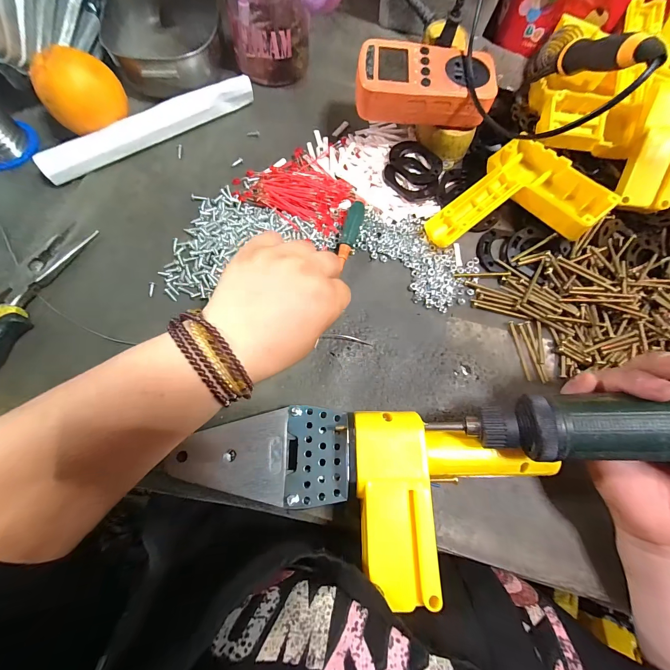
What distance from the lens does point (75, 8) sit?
0.314m

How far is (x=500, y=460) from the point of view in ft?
0.698

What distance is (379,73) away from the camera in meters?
0.280

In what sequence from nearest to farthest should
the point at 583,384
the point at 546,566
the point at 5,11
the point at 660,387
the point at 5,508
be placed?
1. the point at 5,508
2. the point at 660,387
3. the point at 583,384
4. the point at 546,566
5. the point at 5,11

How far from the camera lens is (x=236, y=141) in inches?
13.43

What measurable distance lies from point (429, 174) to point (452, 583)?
14.08 inches

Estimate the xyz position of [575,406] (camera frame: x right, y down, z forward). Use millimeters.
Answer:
(145, 43, 184)

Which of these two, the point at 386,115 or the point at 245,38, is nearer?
the point at 386,115

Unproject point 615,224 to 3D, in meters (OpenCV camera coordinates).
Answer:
(0.285, -0.112, 0.310)

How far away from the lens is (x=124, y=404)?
159mm

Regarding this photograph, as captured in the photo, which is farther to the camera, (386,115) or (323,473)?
(386,115)

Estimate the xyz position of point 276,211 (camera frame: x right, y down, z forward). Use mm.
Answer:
(-58, -123, 305)

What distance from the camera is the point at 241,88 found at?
1.102ft

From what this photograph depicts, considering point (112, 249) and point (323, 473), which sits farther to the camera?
point (112, 249)

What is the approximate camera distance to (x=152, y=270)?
285mm

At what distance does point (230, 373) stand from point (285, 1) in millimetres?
397

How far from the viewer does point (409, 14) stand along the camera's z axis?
403 mm

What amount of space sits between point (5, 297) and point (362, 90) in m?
0.359

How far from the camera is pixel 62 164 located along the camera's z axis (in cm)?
29.8

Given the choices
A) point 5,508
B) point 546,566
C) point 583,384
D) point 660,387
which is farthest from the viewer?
point 546,566

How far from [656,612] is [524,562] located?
77 millimetres

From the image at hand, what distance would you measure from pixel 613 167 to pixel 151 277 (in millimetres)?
509

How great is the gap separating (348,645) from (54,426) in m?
0.202
